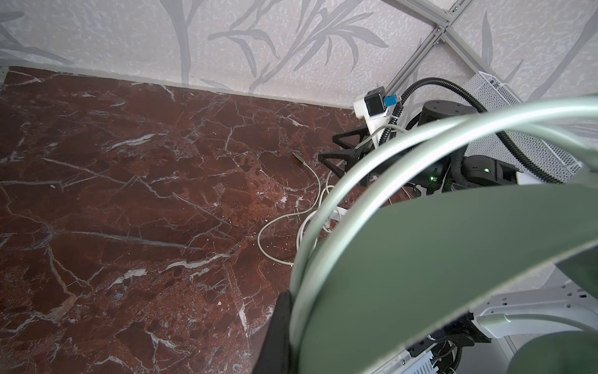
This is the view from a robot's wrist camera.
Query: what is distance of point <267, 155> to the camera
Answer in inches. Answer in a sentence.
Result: The distance between the lens and point <267, 155> is 24.4in.
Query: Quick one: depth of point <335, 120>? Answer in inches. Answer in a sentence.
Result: Point <335, 120> sits 33.2in from the camera.
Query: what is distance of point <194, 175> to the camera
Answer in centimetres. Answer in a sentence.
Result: Point <194, 175> has a depth from the camera of 50.0cm.
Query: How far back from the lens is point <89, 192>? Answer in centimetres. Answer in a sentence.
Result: Point <89, 192> appears at a camera distance of 40.1cm.
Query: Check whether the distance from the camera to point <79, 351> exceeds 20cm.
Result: Yes.
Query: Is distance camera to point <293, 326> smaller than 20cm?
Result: Yes.
